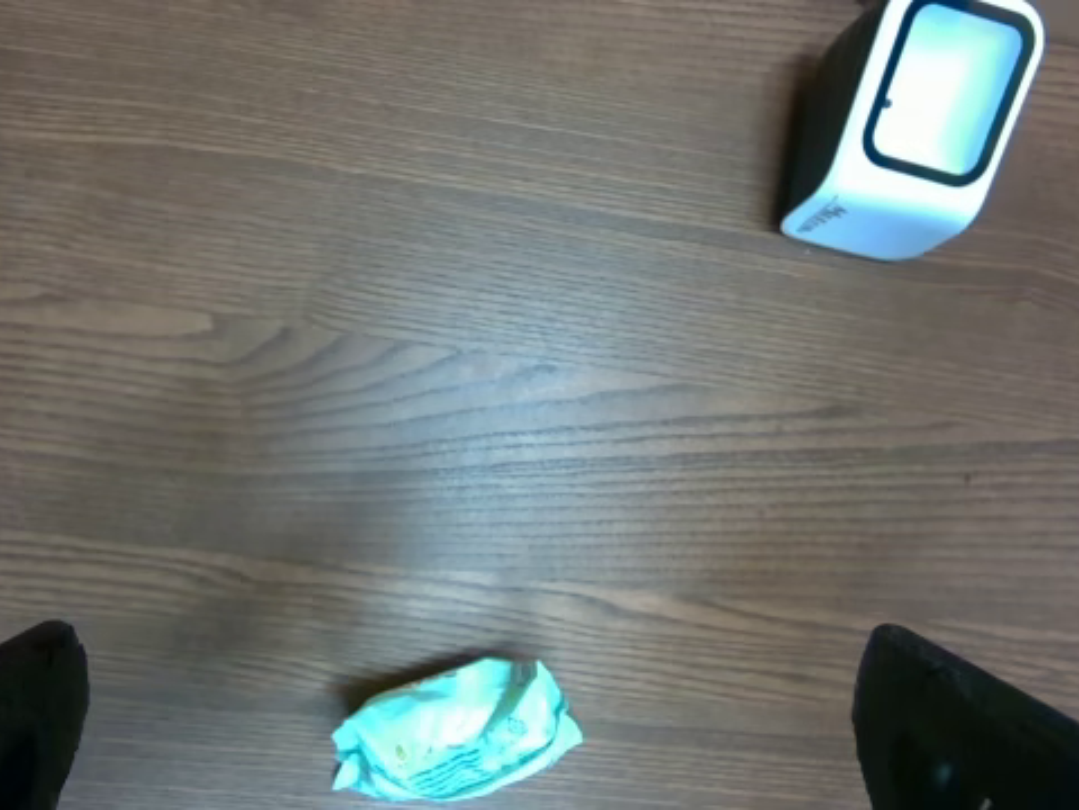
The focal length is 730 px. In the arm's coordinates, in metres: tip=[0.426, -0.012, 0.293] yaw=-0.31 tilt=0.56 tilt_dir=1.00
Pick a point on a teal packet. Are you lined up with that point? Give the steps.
Teal packet: pixel (452, 734)
Where the gripper would land: (367, 516)
Error right in the picture ≈ 0.041 m
Error up in the picture ≈ -0.100 m
Picture right, in the arm's axes = (cos(yaw), sin(yaw)) = (cos(-0.31), sin(-0.31)) = (0.952, -0.305)
Picture up, in the arm's axes = (-sin(yaw), cos(yaw)) = (0.305, 0.952)
Move = error right × picture right + error up × picture up = 0.041 × (0.952, -0.305) + (-0.100) × (0.305, 0.952) = (0.009, -0.108) m
New position = tip + move = (0.426, -0.012) + (0.009, -0.108) = (0.435, -0.120) m
Length of the move = √(0.009² + (-0.108)²) = 0.108 m
Lined up (within 0.02 m)? 0.108 ≥ 0.02, so no
